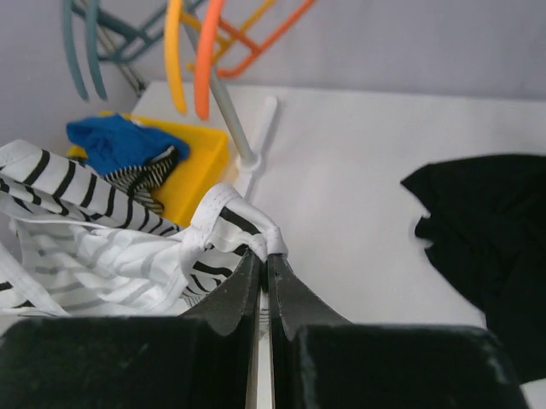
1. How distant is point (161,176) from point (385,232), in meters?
0.470 m
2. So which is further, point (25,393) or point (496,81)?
point (496,81)
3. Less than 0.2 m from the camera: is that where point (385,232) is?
no
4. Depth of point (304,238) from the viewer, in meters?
0.594 m
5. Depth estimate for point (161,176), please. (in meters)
0.721 m
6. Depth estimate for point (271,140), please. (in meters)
0.727 m
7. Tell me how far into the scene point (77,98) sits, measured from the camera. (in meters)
0.816 m
